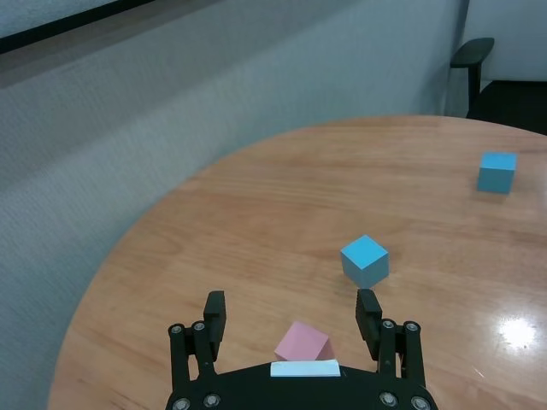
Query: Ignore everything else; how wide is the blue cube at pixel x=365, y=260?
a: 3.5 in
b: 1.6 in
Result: b
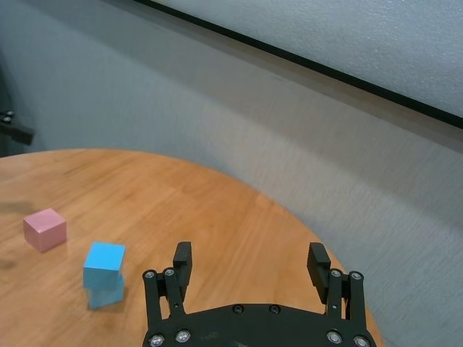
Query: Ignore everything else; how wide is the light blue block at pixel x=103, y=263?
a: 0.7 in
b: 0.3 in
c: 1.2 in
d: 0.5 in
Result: c
